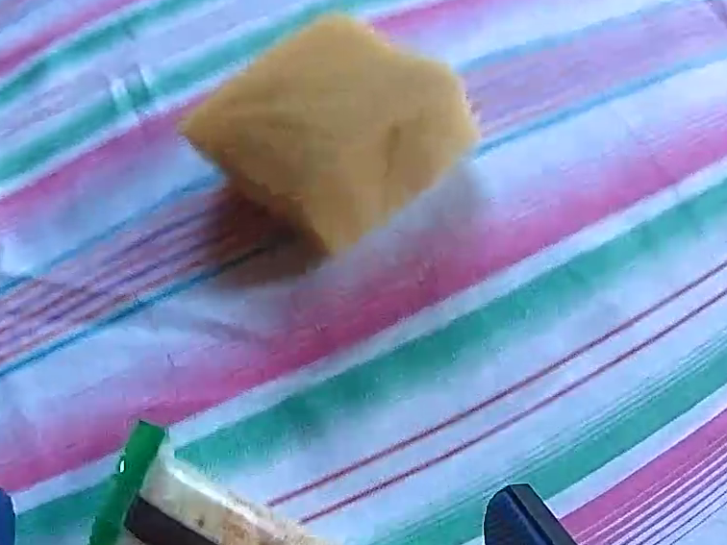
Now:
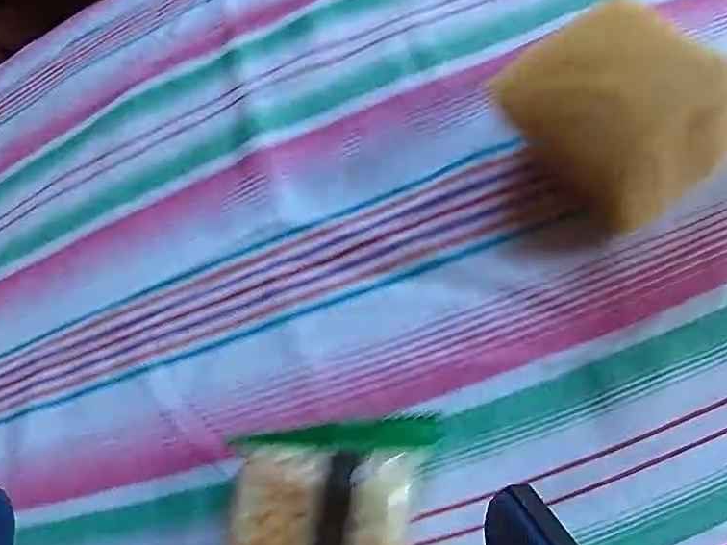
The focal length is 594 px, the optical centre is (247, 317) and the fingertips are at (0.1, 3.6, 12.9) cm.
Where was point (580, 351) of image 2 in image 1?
[284, 382]
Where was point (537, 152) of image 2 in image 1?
[236, 184]
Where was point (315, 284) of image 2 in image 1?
[30, 336]
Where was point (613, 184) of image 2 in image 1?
[300, 211]
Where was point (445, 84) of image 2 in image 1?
[162, 121]
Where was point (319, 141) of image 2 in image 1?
[39, 192]
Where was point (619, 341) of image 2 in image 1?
[327, 369]
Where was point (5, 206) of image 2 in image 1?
out of view
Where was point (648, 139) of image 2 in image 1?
[328, 164]
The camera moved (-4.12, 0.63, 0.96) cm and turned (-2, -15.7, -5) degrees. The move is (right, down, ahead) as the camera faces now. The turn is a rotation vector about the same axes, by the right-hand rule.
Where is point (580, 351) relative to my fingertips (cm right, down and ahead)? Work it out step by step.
In image 1: (284, 382)
Lens distortion: too large to triangulate
Estimated depth ≈ 15.0 cm
Right of the camera ≈ 9.5 cm
Down from the camera ≈ 1.0 cm
Offset = (right, down, depth) − fingertips = (9.5, 1.0, 15.0) − (0.1, 3.6, 12.9) = (9.4, -2.6, 2.1) cm
Between the fingers? no
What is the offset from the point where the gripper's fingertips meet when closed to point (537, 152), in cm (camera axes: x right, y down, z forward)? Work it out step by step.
In image 1: (236, 184)
Lens distortion: too large to triangulate
Estimated depth ≈ 16.4 cm
Right of the camera ≈ 9.0 cm
Down from the camera ≈ -5.1 cm
Offset = (right, down, depth) − fingertips = (9.0, -5.1, 16.4) − (0.1, 3.6, 12.9) = (8.9, -8.7, 3.5) cm
Between the fingers? no
